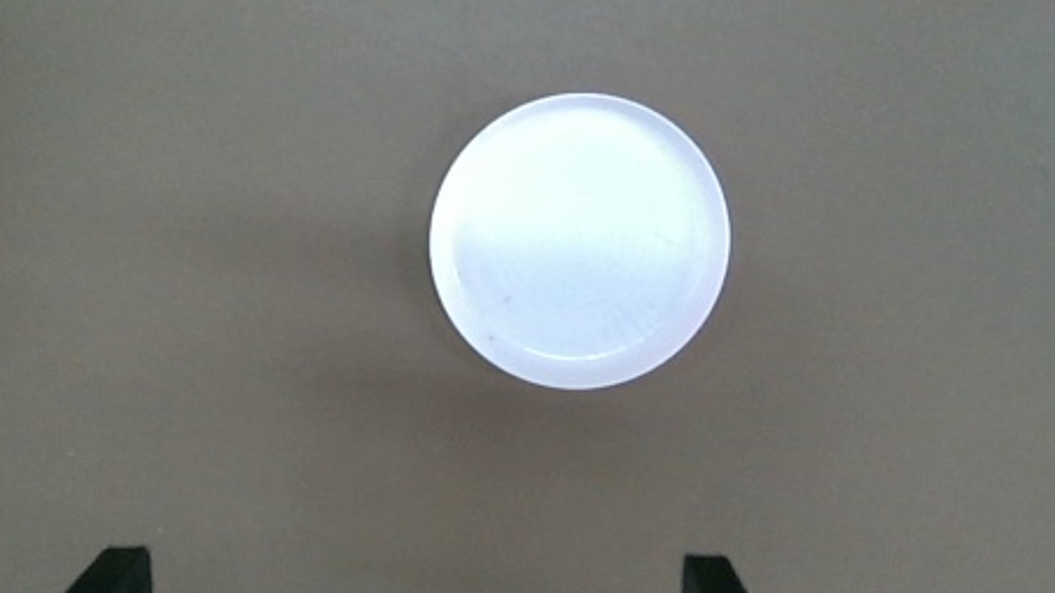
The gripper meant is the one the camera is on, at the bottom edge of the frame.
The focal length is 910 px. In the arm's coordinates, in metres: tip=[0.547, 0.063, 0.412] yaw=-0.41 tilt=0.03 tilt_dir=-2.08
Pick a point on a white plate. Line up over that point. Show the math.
White plate: at (580, 218)
Going straight down, the gripper lands at: (462, 248)
Gap right in the picture ≈ 0.073 m
Gap up in the picture ≈ 0.017 m
Picture right, in the arm's axes = (cos(yaw), sin(yaw)) = (cos(-0.41), sin(-0.41)) = (0.917, -0.399)
Picture up, in the arm's axes = (-sin(yaw), cos(yaw)) = (0.399, 0.917)
Move = gap right × picture right + gap up × picture up = 0.073 × (0.917, -0.399) + 0.017 × (0.399, 0.917) = (0.074, -0.014) m
Goal = tip + move = (0.547, 0.063) + (0.074, -0.014) = (0.621, 0.049) m
Distance to move = √(0.074² + (-0.014)²) = 0.075 m
Lined up before the move (within 0.02 m)? 0.075 ≥ 0.02, so no
